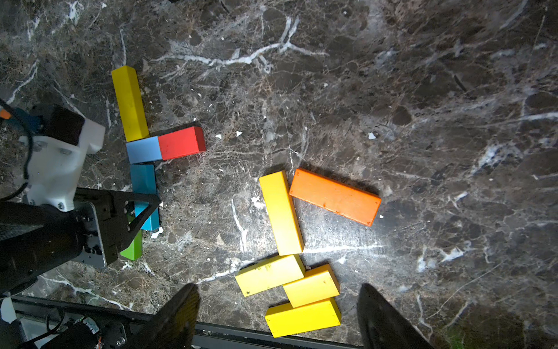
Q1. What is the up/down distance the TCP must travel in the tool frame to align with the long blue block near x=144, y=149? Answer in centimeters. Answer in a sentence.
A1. From the hand camera's perspective, the long blue block near x=144, y=149 is offset from the gripper centerline by 0.2 centimetres up.

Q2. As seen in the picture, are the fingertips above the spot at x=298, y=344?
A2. Yes.

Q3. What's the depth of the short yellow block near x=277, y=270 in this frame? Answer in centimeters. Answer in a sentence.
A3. In camera coordinates, the short yellow block near x=277, y=270 has a depth of 23.3 centimetres.

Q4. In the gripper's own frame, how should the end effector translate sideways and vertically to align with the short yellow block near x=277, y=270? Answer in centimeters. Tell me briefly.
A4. It's 0.1 centimetres to the right and 10.8 centimetres down.

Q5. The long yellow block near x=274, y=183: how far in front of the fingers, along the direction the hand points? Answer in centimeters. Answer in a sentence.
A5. For the fingertips to be even with the long yellow block near x=274, y=183, the arm must advance 13.0 centimetres.

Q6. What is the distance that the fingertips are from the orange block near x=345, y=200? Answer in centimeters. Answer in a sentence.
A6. Measured at the fingertips, my distance to the orange block near x=345, y=200 is 12.8 centimetres.

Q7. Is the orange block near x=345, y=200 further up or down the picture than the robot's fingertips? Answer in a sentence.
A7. The orange block near x=345, y=200 is further up in the picture.

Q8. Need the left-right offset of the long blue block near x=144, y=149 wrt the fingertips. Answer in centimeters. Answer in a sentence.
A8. To line the gripper up with the long blue block near x=144, y=149, it needs to move 18.1 centimetres to the left.

